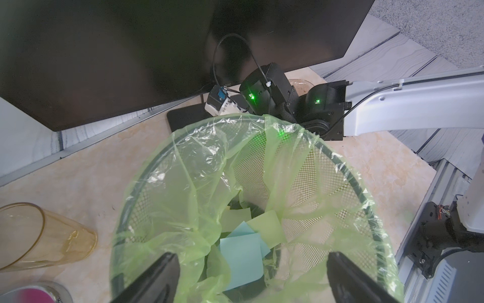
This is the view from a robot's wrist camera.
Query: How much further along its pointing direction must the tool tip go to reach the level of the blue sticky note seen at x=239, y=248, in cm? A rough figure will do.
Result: 13
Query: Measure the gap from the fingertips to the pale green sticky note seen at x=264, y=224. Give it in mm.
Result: 219
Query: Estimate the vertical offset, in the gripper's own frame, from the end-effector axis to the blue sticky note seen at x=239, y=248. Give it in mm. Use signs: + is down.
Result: 175
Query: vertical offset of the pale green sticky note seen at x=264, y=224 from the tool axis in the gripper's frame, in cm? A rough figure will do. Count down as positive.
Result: 15
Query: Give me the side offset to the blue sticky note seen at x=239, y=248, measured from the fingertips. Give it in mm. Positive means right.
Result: -10
